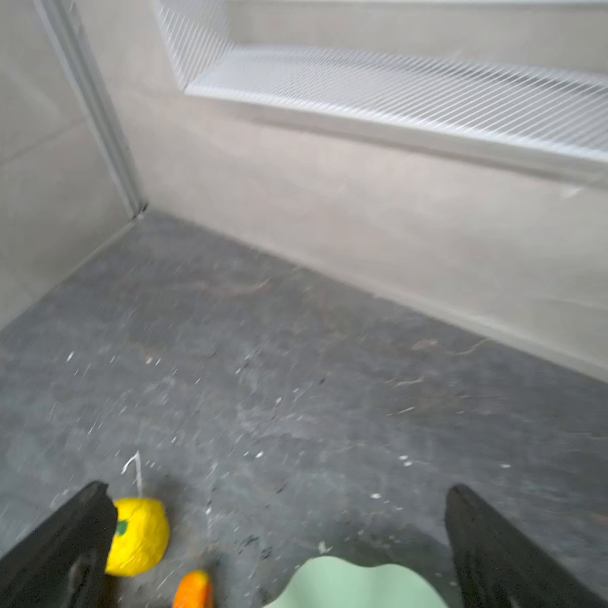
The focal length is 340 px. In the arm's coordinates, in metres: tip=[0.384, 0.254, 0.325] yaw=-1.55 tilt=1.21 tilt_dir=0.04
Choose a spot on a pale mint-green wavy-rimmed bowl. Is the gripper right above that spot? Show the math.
Pale mint-green wavy-rimmed bowl: at (328, 583)
Spot straight below the gripper: (298, 591)
Offset right in the picture ≈ 0.026 m
Offset up in the picture ≈ 0.005 m
Picture right, in the arm's axes = (cos(yaw), sin(yaw)) = (cos(-1.55), sin(-1.55)) = (0.021, -1.000)
Picture up, in the arm's axes = (-sin(yaw), cos(yaw)) = (1.000, 0.021)
Move = offset right × picture right + offset up × picture up = 0.026 × (0.021, -1.000) + 0.005 × (1.000, 0.021) = (0.006, -0.026) m
Goal = tip + move = (0.384, 0.254) + (0.006, -0.026) = (0.390, 0.228) m
Distance to move = √(0.006² + (-0.026)²) = 0.027 m
Lined up (within 0.02 m)? 0.027 ≥ 0.02, so no
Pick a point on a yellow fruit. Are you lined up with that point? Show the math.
Yellow fruit: at (139, 543)
Spot straight below the gripper: (298, 591)
Offset right in the picture ≈ -0.149 m
Offset up in the picture ≈ 0.037 m
Picture right, in the arm's axes = (cos(yaw), sin(yaw)) = (cos(-1.55), sin(-1.55)) = (0.021, -1.000)
Picture up, in the arm's axes = (-sin(yaw), cos(yaw)) = (1.000, 0.021)
Move = offset right × picture right + offset up × picture up = -0.149 × (0.021, -1.000) + 0.037 × (1.000, 0.021) = (0.034, 0.150) m
Goal = tip + move = (0.384, 0.254) + (0.034, 0.150) = (0.418, 0.404) m
Distance to move = √(0.034² + 0.150²) = 0.154 m
Lined up (within 0.02 m)? 0.154 ≥ 0.02, so no
